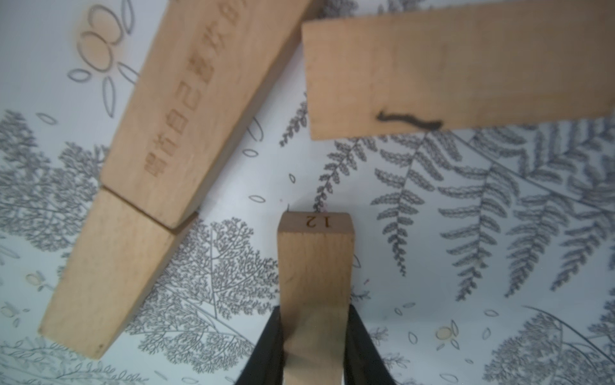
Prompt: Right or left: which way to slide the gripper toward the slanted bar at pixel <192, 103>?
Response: Pretty sure it's left.

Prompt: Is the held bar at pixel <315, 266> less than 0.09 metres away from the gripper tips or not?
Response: Yes.

